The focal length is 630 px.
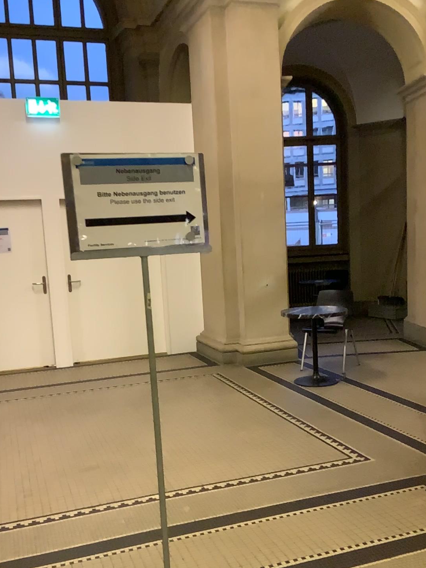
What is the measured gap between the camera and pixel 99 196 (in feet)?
6.64

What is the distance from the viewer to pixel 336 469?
3792 mm

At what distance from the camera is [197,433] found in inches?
184

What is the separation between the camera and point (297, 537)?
9.69ft

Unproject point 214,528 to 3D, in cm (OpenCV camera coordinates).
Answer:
(1, 122, 309)

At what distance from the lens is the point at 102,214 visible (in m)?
2.02

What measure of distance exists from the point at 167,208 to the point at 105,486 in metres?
2.22

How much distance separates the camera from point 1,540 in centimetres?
308

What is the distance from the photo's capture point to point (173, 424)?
4.91 m

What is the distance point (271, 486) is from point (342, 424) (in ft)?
4.02

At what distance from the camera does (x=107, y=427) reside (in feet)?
15.9

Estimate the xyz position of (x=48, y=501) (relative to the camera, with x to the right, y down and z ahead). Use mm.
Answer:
(-924, 1225, 3515)

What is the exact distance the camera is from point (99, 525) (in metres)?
3.19

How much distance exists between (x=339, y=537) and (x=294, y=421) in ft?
6.23

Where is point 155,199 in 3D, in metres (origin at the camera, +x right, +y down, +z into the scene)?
(-0.19, -0.28, 2.07)
